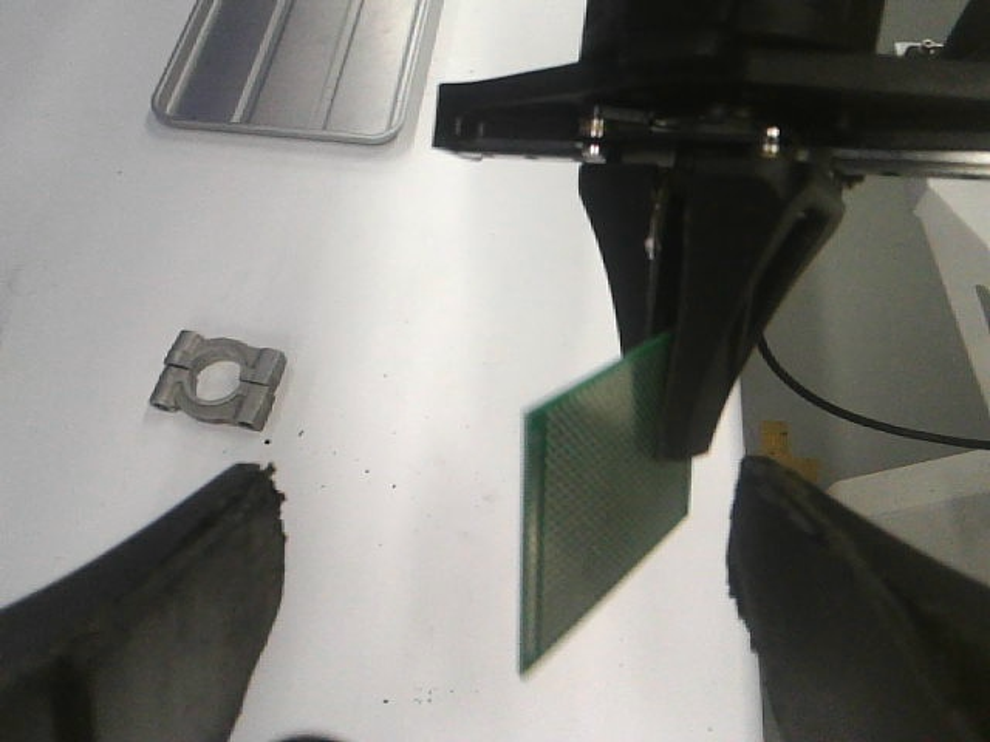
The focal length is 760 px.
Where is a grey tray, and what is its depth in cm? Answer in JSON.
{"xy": [280, 68], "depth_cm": 46.3}
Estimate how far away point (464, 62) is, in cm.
46.9
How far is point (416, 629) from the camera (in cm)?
30.5
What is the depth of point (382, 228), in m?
0.406
